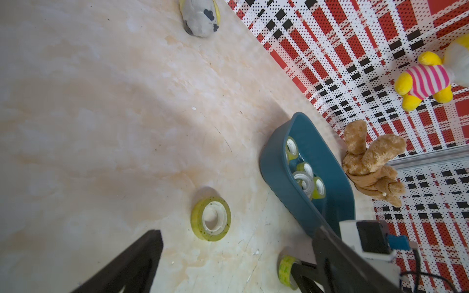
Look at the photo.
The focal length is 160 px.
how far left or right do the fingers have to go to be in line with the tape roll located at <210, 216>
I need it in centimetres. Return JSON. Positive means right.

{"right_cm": -3.3}

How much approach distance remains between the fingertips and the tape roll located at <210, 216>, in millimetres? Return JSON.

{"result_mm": 90}

